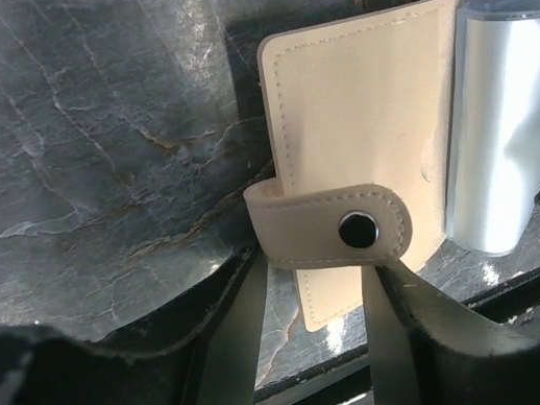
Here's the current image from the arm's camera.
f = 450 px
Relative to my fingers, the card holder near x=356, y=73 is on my right.
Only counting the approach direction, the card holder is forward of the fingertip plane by 0.030 metres.
